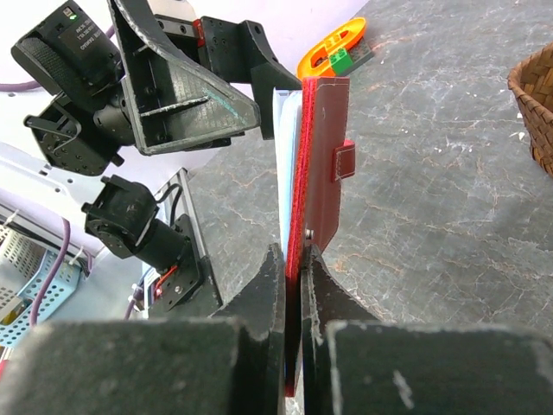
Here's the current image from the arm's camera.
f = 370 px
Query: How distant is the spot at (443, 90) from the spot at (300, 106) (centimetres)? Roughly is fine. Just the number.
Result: 38
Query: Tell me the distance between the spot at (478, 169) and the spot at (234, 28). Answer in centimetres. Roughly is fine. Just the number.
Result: 24
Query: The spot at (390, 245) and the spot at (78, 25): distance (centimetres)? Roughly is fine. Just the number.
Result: 31
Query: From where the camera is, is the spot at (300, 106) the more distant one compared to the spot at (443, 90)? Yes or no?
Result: No
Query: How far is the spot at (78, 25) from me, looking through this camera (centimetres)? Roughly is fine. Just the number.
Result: 30
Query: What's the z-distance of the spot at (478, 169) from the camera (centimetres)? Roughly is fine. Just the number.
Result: 32
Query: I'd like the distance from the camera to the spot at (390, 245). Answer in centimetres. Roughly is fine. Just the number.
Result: 33
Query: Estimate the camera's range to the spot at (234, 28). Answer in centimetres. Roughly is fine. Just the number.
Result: 32
